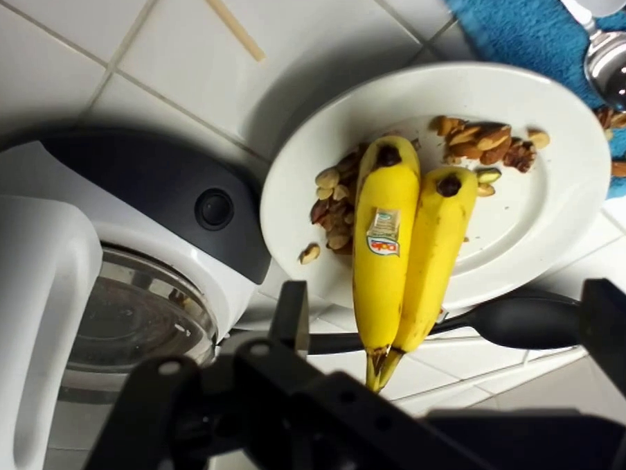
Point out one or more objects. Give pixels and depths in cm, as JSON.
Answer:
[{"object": "white plate", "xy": [520, 209], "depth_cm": 31.8}, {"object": "black spoon", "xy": [520, 320], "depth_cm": 40.1}, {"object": "blue towel", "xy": [527, 29], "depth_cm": 23.6}, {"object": "coffee maker", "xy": [160, 209], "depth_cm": 27.4}]

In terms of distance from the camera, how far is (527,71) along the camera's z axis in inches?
9.15

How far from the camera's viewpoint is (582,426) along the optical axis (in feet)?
0.29

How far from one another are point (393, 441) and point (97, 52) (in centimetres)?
24.1

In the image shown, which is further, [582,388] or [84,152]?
[582,388]

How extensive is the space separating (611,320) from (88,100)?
259mm

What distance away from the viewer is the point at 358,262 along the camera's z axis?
1.001ft

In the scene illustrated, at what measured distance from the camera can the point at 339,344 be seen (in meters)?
0.40

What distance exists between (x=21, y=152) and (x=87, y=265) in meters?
0.08

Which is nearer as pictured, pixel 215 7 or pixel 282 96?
pixel 215 7

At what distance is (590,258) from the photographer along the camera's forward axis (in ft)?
1.23

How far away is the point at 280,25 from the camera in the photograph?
0.789ft

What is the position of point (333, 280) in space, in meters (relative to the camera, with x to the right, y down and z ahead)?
(0.015, 0.032, 0.354)

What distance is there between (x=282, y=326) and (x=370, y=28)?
169 mm

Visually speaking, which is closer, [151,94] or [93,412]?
[151,94]

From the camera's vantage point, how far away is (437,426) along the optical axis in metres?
0.09

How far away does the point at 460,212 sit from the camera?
0.25m

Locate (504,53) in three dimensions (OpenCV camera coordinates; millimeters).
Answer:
(95, -90, 246)
